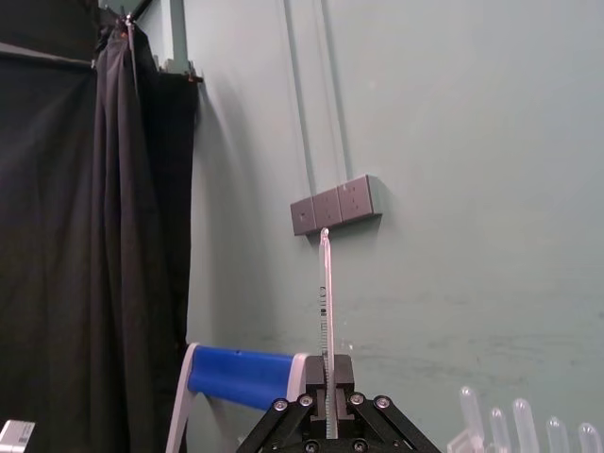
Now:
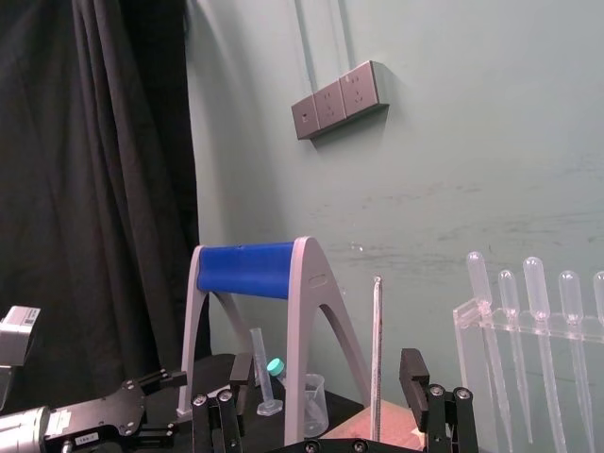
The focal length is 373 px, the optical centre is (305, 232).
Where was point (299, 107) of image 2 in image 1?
[298, 206]
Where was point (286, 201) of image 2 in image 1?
[278, 291]
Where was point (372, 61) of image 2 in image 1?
[368, 175]
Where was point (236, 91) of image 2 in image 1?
[238, 182]
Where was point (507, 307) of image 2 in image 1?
[499, 443]
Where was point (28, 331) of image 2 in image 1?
[21, 450]
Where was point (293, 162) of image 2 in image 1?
[287, 255]
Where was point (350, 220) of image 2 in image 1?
[341, 317]
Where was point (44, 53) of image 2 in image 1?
[63, 137]
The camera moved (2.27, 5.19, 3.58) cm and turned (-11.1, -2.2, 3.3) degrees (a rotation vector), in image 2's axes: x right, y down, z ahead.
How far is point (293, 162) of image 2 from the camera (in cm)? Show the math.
In image 1: (287, 255)
Lens distortion: small
Without the rotation = (287, 255) rotated by (11.1, 2.2, -3.3) degrees = (301, 183)
Parallax in y = 183 - 162 = 21 px
Pixels from centre = 183 - 232 = -49 px
Depth = (focal length · move down - pixels from centre · move ahead) / parallax = (373 · 5.19 - (-49) · 3.58) / 21 = (1935.87 - (-175.42)) / 21 = 2111.29 / 21 = 100.5 cm
